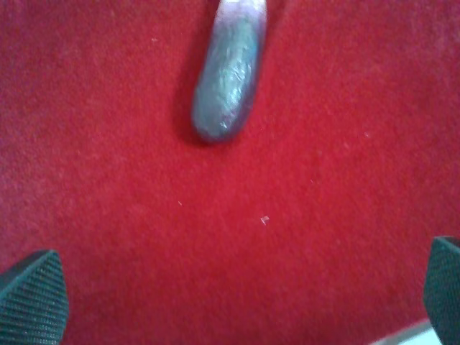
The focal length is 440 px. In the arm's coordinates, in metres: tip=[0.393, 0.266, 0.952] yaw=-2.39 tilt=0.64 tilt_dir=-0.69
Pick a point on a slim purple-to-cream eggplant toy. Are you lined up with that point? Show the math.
Slim purple-to-cream eggplant toy: at (227, 82)
Going straight down, the gripper lands at: (266, 272)
Offset right in the image ≈ -0.019 m
Offset up in the image ≈ 0.129 m
Image right, in the arm's axes = (cos(yaw), sin(yaw)) = (cos(-2.39), sin(-2.39)) = (-0.731, -0.683)
Image up, in the arm's axes = (-sin(yaw), cos(yaw)) = (0.683, -0.731)
Move = offset right · image right + offset up · image up = -0.019 · (-0.731, -0.683) + 0.129 · (0.683, -0.731) = (0.102, -0.081) m
Goal = tip + move = (0.393, 0.266) + (0.102, -0.081) = (0.495, 0.185) m
Length of the move = √(0.102² + (-0.081)²) = 0.130 m
Lined up (within 0.02 m)? 0.130 ≥ 0.02, so no
